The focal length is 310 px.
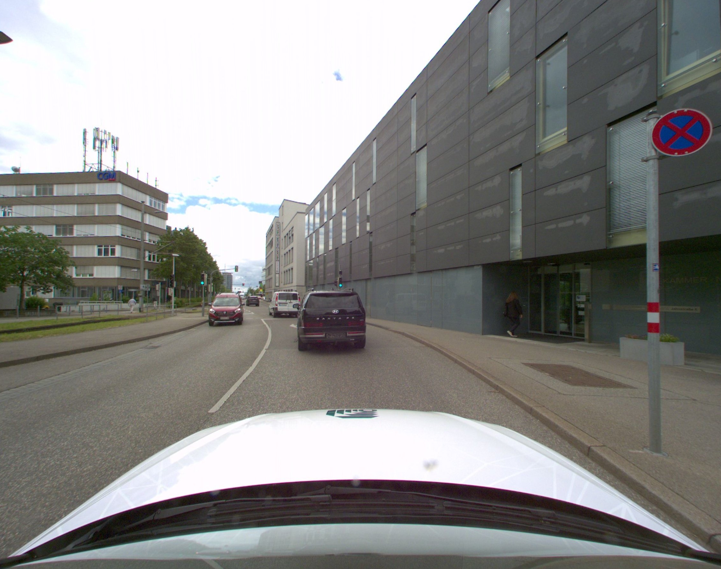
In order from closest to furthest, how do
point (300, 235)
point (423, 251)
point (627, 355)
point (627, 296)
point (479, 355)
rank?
point (479, 355), point (627, 355), point (627, 296), point (423, 251), point (300, 235)

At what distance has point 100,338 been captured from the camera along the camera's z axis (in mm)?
10341

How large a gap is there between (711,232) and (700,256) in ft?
11.4

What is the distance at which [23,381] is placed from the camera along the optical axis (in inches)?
226

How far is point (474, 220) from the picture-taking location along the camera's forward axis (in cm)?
1258

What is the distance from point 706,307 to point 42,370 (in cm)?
1677

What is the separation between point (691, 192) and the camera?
270 inches

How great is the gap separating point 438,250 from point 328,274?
1846cm

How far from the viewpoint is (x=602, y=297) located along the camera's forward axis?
36.3ft

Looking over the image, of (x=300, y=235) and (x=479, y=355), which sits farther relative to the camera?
(x=300, y=235)

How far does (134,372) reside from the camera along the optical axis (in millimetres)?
6393

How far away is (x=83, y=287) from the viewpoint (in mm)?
47874

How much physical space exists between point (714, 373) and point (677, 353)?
2895 millimetres

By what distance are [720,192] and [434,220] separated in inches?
374

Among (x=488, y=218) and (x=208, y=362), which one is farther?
(x=488, y=218)

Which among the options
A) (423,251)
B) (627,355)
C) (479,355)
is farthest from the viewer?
(423,251)

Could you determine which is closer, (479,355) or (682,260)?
(479,355)

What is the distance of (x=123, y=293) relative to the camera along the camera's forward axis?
4900cm

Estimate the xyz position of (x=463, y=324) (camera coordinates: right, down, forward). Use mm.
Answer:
(4332, 1683, 13306)

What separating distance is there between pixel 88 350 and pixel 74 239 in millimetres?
55492

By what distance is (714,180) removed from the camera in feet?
21.8

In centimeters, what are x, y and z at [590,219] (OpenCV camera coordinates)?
(620, -172, 870)

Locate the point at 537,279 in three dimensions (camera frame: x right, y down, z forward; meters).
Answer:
(7.48, -0.18, 13.47)
